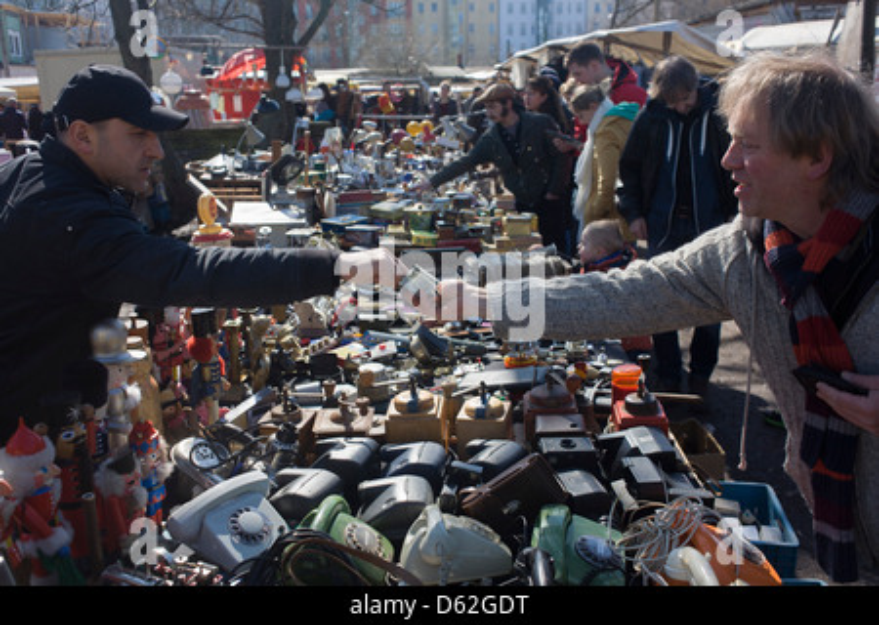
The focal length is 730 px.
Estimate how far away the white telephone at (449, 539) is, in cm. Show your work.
Edge pixels: (399, 555), (512, 555)
Physical size parallel to the image plane: about 28.9 cm
Apparent size = 512 - 399 = 113 px
Distance = focal length * physical size / apparent size = 730 * 28.9 / 113 = 186.7 cm
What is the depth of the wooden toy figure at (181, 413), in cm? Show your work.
Edge pixels: (171, 382), (182, 439)
Physical size parallel to the image plane: about 21.8 cm
Apparent size = sqrt((182 - 171)^2 + (439 - 382)^2) = 58 px
Distance = focal length * physical size / apparent size = 730 * 21.8 / 58 = 274.4 cm
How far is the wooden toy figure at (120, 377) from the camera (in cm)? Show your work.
Edge pixels: (114, 318), (123, 447)
Physical size parallel to the image plane: about 33.0 cm
Apparent size = sqrt((123 - 114)^2 + (447 - 318)^2) = 129 px
Distance = focal length * physical size / apparent size = 730 * 33.0 / 129 = 186.7 cm
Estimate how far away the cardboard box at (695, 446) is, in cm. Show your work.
Edge pixels: (683, 419), (721, 480)
Physical size parallel to the image plane: about 31.5 cm
Apparent size = sqrt((721 - 683)^2 + (480 - 419)^2) = 72 px
Distance = focal length * physical size / apparent size = 730 * 31.5 / 72 = 319.4 cm
